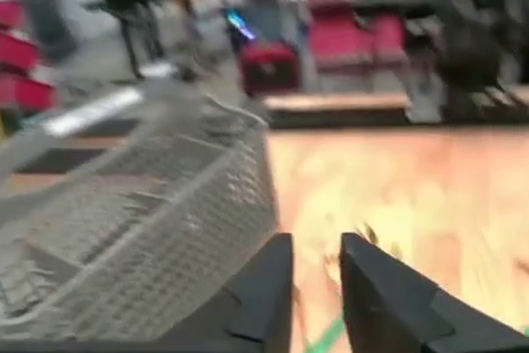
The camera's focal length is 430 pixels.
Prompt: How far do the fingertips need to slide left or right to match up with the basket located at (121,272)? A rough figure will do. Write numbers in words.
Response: one hundred thirty-five millimetres left

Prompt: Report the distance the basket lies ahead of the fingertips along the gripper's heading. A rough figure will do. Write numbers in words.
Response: one hundred eighty-nine millimetres

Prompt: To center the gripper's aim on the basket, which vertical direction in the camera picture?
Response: down

